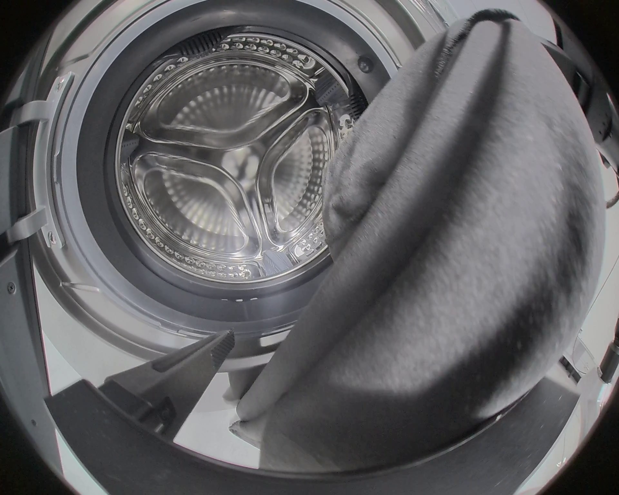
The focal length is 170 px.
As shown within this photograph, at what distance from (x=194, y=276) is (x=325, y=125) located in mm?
438

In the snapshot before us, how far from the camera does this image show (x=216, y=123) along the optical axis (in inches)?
11.01

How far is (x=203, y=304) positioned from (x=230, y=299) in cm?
4.3

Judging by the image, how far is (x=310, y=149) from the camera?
15.79 inches

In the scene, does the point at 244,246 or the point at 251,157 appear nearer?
the point at 251,157

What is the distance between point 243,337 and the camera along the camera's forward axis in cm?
17.0

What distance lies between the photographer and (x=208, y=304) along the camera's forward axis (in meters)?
0.17

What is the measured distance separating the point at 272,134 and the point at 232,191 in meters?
0.16

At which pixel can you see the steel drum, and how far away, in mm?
[213, 160], 306 mm

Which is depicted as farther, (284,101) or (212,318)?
(284,101)

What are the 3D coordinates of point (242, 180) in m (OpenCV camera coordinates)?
(-0.154, -0.155, 0.355)

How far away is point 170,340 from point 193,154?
1.136 ft

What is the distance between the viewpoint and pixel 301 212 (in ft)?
1.50

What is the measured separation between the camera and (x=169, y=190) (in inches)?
11.66

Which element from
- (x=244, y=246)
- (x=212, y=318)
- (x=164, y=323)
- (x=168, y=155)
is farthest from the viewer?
(x=244, y=246)

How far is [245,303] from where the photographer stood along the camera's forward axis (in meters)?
0.21

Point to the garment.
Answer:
(452, 258)

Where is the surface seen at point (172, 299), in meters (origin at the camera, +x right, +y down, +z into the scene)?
(-0.138, 0.054, 0.137)

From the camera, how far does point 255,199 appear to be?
390mm
